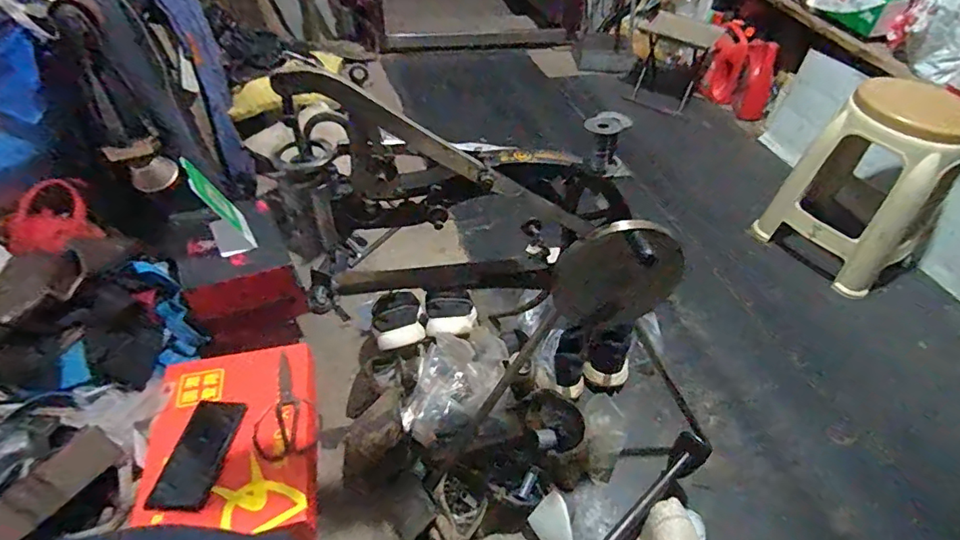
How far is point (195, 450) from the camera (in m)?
0.72
